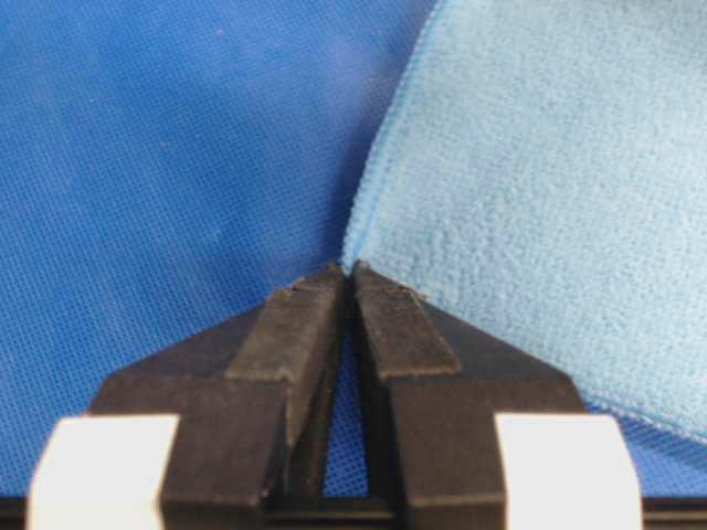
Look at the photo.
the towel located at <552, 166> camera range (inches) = 6
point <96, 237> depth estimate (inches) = 6
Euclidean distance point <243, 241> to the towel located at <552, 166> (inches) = 3
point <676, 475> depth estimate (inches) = 6
